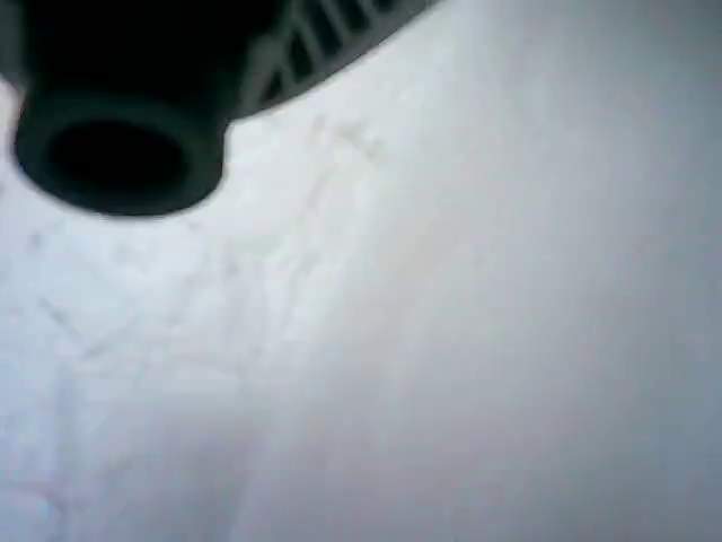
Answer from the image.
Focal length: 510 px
How far is the spot at x=528, y=472 from where the picture was taken? Answer in m.
Answer: approximately 0.238 metres
If I'm looking through this camera, how far away is the spot at x=583, y=181? Answer in m.
Answer: approximately 0.220 metres
Checking: how far is the spot at x=463, y=504 from my camera right now? Answer in m.
Answer: approximately 0.237 metres
Find the depth of the spot at x=349, y=331. Answer in m.
Answer: approximately 0.219 metres
camera to the spot at x=450, y=375 distance pls
Answer in m.
Answer: approximately 0.228 metres
Please report the distance between the lens and the spot at x=379, y=422. Answer in m.
Answer: approximately 0.227 metres
Work out how far the spot at x=486, y=383 is from the camera's viewpoint. Answer in m.
Answer: approximately 0.230 metres
Not the pixel distance, the real one: how far is the spot at x=528, y=472 from the spot at x=379, y=422? Answer in m.
Answer: approximately 0.075 metres
